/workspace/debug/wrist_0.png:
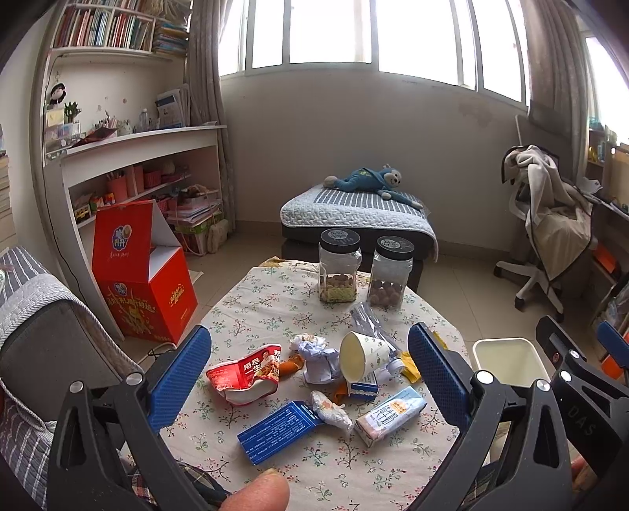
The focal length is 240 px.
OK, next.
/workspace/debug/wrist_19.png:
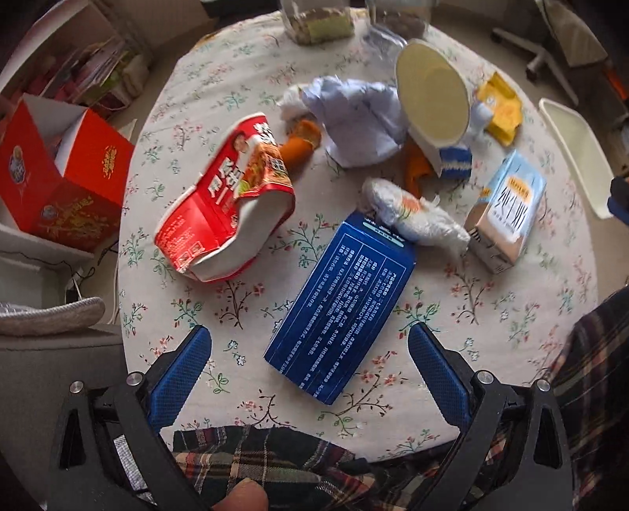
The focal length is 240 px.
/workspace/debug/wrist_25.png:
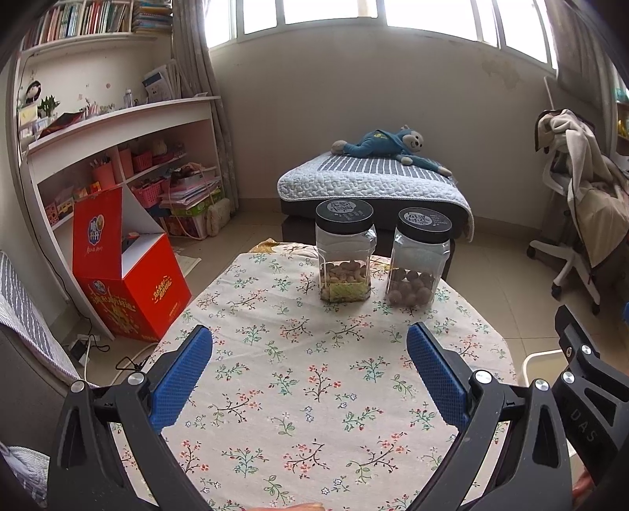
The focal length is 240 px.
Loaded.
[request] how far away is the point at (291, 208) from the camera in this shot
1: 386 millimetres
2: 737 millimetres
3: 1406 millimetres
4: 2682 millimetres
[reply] 2
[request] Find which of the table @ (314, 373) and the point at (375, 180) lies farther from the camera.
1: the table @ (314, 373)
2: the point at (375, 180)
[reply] 2
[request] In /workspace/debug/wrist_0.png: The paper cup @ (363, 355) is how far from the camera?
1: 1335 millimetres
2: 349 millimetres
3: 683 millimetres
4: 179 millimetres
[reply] 2
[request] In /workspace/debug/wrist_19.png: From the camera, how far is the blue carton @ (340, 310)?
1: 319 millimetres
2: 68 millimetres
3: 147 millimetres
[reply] 3
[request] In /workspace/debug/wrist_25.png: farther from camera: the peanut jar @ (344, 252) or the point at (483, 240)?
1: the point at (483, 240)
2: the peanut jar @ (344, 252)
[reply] 1
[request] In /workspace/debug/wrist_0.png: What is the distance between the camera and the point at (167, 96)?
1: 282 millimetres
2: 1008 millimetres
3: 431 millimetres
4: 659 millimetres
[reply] 2
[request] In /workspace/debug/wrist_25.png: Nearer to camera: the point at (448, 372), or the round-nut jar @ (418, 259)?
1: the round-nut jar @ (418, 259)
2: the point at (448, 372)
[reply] 2
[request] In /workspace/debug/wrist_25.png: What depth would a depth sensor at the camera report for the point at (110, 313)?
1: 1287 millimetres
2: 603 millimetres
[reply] 2
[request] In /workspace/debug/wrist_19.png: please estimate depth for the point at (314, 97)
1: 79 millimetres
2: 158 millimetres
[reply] 2
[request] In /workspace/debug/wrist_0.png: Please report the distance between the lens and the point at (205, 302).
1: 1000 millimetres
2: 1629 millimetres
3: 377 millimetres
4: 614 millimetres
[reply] 1
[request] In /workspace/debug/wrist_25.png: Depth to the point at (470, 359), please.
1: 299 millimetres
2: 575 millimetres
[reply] 1
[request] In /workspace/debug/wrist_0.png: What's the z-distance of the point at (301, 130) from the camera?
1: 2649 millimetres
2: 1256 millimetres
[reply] 2
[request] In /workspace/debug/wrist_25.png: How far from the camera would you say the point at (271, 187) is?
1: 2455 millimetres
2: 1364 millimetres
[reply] 2
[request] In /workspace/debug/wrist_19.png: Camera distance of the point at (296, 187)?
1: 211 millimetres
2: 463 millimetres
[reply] 1
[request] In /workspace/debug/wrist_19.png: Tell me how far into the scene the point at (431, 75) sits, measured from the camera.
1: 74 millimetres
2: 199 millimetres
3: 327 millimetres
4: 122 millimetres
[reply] 4
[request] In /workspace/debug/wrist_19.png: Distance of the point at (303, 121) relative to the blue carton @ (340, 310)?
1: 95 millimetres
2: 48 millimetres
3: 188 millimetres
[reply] 3
